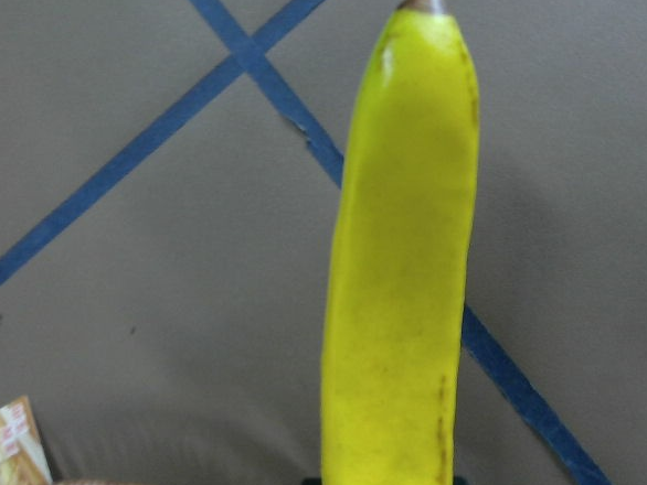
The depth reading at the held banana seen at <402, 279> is 12.5 cm.
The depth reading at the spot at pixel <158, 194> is 22.2 cm.
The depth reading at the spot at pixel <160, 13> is 22.6 cm.
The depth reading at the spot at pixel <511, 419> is 18.5 cm.
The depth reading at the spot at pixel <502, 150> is 19.1 cm.
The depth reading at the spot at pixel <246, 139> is 21.4 cm.
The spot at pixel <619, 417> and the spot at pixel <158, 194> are 19.9 cm apart.
